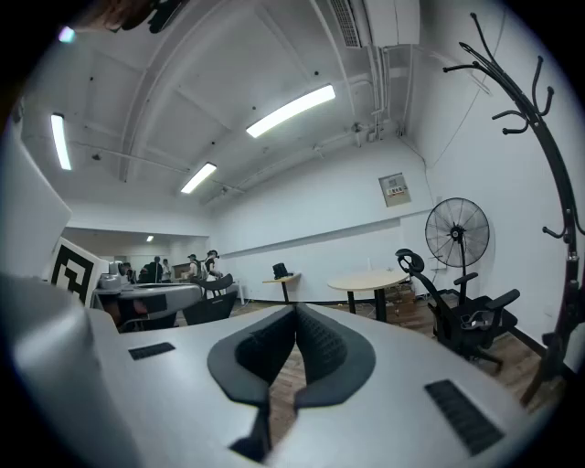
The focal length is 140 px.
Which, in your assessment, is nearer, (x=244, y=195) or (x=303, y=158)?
(x=303, y=158)

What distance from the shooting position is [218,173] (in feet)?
10.307

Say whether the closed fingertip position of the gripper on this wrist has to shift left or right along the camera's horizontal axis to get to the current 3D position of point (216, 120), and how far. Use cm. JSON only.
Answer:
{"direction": "left", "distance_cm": 133.2}

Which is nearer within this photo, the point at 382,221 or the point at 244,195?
the point at 382,221

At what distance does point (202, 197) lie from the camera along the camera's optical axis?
4.145 m

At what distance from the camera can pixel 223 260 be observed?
4428mm

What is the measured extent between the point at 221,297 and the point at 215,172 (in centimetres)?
317.2

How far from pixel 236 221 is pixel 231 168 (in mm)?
1603

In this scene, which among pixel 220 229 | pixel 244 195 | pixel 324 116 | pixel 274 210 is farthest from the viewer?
pixel 220 229

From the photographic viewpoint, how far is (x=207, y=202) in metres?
4.136

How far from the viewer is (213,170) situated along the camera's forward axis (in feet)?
8.000

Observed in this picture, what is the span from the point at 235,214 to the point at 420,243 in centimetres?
469.8

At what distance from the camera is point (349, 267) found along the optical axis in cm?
267.3

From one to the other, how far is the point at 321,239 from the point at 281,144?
218.8 centimetres

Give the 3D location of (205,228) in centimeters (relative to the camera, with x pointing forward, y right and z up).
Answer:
(439.8, -312.0, 20.3)

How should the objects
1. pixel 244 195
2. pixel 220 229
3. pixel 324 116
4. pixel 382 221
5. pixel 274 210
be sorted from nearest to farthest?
pixel 324 116, pixel 382 221, pixel 274 210, pixel 244 195, pixel 220 229

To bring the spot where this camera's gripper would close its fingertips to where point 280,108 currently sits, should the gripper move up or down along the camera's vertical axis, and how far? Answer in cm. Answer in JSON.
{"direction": "up", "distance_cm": 173.9}

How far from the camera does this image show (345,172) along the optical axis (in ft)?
8.807

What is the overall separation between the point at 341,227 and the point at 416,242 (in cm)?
148.1

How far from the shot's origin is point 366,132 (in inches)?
87.38

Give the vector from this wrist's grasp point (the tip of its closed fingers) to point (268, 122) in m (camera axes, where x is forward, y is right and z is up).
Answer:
(1.574, -0.369, 1.673)

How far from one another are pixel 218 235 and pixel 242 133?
3455 mm

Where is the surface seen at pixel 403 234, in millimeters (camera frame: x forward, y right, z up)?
(2210, 2039, 6)

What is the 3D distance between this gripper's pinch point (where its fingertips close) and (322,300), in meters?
3.203

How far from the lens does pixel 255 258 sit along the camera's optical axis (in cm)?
376.4

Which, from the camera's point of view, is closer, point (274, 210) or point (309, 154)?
point (309, 154)

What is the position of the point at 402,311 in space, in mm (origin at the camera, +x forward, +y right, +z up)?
(1814, 1821, -1287)
